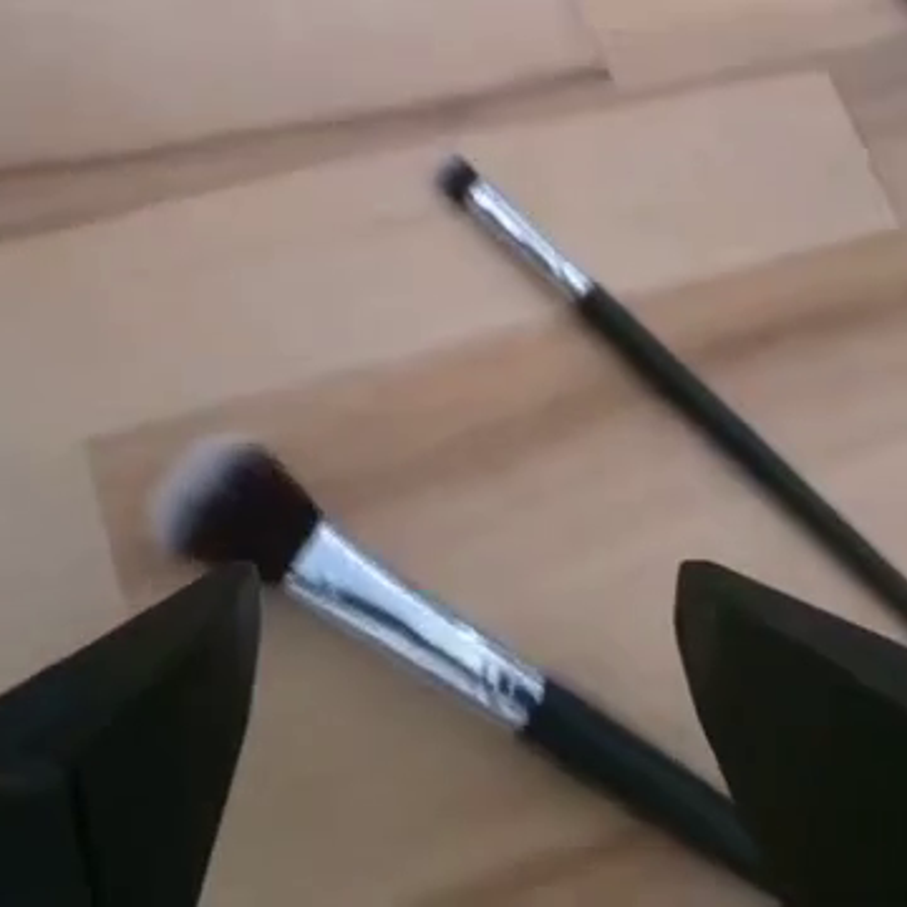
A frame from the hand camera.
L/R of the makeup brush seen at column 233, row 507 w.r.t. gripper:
left
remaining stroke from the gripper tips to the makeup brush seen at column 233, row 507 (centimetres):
3.9
